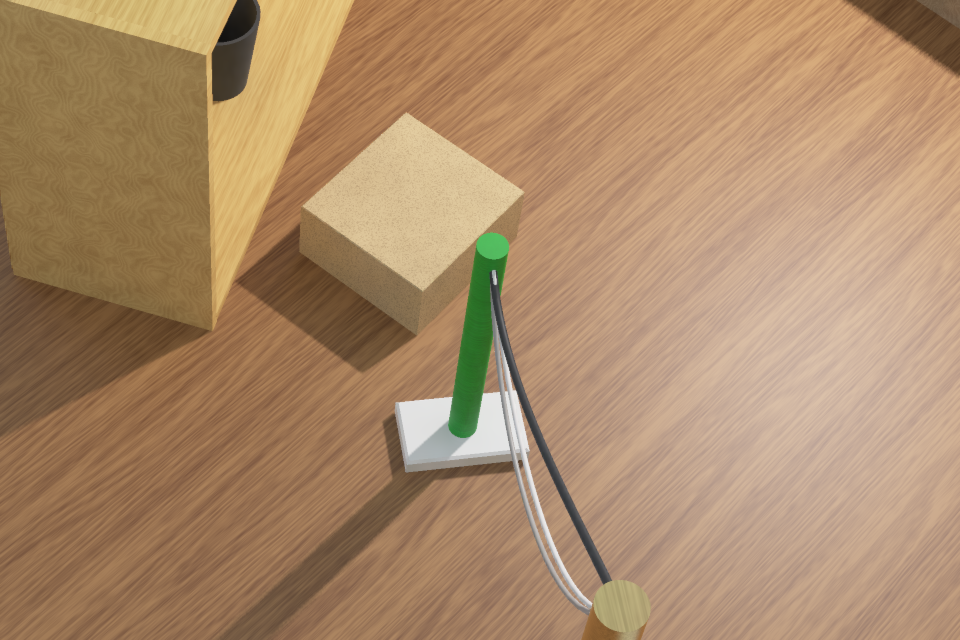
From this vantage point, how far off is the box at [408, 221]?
~1.53 m

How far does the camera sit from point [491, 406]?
~1.50 m

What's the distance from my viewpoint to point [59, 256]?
~1.51 m

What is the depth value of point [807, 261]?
~1.62 m

